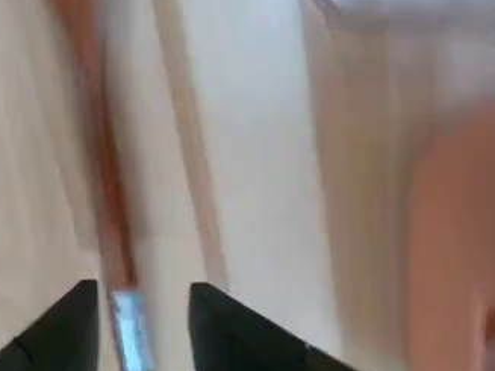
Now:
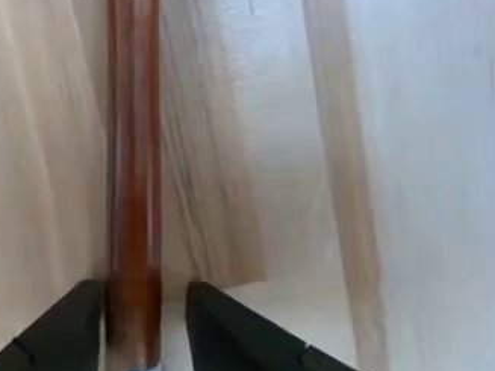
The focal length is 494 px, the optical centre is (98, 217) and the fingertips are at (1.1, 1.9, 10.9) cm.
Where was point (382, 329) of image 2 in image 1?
[223, 273]
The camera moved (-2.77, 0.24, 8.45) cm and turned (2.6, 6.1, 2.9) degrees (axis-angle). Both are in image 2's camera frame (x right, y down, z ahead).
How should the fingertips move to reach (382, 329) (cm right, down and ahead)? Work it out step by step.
Same point in image 1: (223, 273)
Lens distortion: small
Corrected for the turn = (223, 273) rotated by (-2.6, -6.1, -2.9) degrees = (172, 289)
Parallax in x = 172 − 382 = -210 px
Pixels from centre = 172 − 98 = 74 px
Depth = (focal length × move right − pixels from centre × move ahead) ÷ parallax = (494 × (-2.77) − 74 × 8.45) ÷ (-210) = (-1368.38 − 625.3) ÷ (-210) = -1993.68 ÷ (-210) = 9.5 cm
Right of the camera = (x − centre x) × depth ÷ focal length = (382 − 98) × 9.5 ÷ 494 = 5.5 cm
Down from the camera = (y − centre y) × depth ÷ focal length = (329 − 217) × 9.5 ÷ 494 = 2.2 cm
From the fingertips = (right, down, depth) − fingertips = (5.5, 2.2, 9.5) − (1.1, 1.9, 10.9) = (4.4, 0.3, -1.4) cm
Is that point where the fingertips would close? maybe
